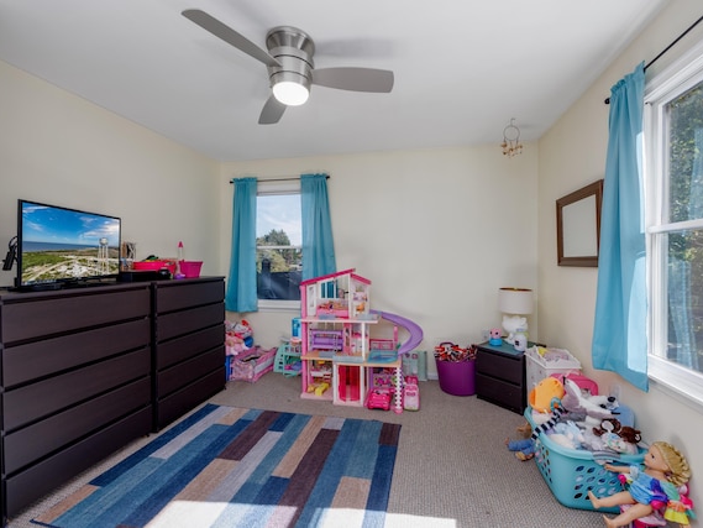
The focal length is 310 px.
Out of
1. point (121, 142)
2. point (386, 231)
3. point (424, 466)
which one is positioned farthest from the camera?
point (386, 231)

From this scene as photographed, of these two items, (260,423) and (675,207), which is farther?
(260,423)

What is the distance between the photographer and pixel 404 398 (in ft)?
8.59

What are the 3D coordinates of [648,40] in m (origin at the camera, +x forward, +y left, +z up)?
(1.52, -1.54, 1.16)

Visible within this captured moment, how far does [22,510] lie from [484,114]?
12.5 feet

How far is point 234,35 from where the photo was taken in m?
1.34

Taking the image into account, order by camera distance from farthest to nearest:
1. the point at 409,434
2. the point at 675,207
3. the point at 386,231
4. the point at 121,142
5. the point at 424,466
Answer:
the point at 386,231 > the point at 121,142 > the point at 409,434 > the point at 424,466 > the point at 675,207

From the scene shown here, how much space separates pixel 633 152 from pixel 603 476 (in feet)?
5.41

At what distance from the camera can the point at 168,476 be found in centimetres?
183

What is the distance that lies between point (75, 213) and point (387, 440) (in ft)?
8.41

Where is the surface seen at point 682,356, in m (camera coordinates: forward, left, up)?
(1.40, -1.59, -0.44)

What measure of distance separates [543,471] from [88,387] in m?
2.68

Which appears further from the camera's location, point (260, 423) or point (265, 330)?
point (265, 330)

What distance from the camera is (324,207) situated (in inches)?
134

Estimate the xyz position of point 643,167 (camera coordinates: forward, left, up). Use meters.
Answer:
(1.50, -1.49, 0.49)

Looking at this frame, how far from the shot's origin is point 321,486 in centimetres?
172

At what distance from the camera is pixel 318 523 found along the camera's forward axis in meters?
1.49

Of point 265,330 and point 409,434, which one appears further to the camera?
point 265,330

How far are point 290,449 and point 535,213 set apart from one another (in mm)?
3040

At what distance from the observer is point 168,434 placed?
2.27m

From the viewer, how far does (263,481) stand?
178 centimetres

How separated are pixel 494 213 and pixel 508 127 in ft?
2.68

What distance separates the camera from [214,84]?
7.04ft
